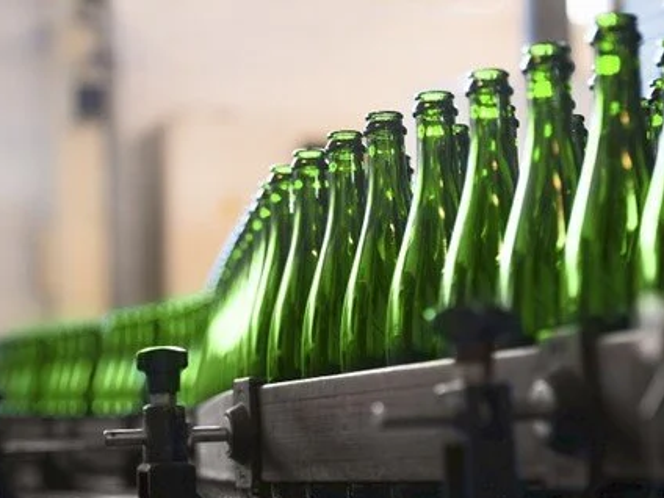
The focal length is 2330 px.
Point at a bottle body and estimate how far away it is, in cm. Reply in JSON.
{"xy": [426, 232], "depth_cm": 223.5}
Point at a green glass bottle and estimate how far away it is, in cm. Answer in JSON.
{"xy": [611, 182], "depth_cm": 193.7}
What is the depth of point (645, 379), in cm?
160.2
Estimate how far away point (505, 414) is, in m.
1.712
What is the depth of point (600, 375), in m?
1.647
